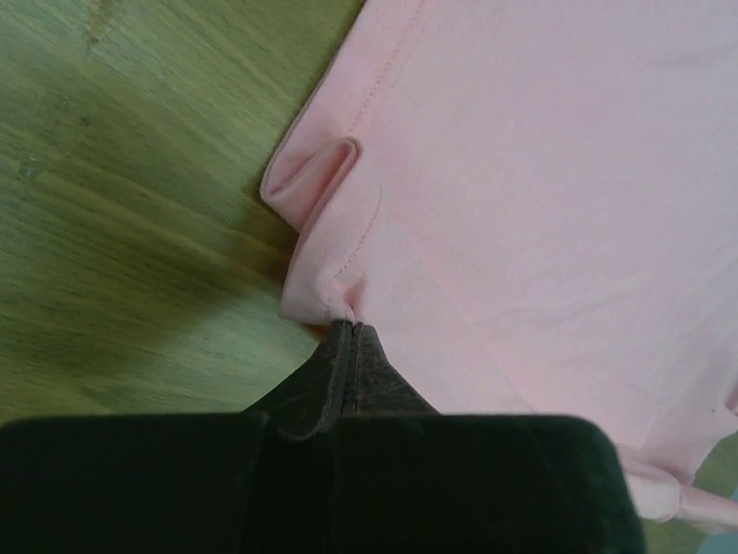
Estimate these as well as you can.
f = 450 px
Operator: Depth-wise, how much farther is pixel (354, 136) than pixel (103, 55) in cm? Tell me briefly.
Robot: About 4.3 cm further away.
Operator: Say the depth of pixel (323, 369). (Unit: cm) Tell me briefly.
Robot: Estimated at 10.1 cm.
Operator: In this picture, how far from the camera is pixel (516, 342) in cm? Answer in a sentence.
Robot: I'd estimate 25.0 cm.
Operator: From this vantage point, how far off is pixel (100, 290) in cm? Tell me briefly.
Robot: Approximately 13.2 cm.
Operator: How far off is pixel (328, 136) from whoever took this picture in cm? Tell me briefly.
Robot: Looks like 15.5 cm.
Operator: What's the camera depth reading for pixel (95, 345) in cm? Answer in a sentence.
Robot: The camera is 13.6 cm from pixel (95, 345).
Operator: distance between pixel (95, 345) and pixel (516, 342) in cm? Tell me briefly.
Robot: Roughly 20.0 cm in a straight line.
